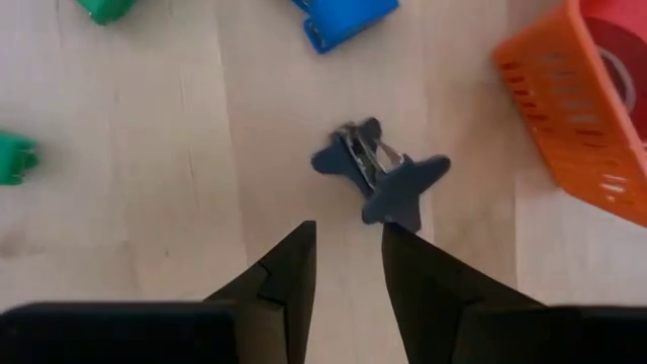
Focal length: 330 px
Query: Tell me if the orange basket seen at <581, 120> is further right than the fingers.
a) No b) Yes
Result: b
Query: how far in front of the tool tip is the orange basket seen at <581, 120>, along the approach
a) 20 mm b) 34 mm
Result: b
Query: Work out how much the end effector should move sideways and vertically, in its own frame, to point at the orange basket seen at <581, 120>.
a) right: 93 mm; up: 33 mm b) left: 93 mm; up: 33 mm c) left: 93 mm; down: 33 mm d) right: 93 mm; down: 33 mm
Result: a
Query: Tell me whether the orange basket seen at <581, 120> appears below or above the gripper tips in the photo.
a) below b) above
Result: b
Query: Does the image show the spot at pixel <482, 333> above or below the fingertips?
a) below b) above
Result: a
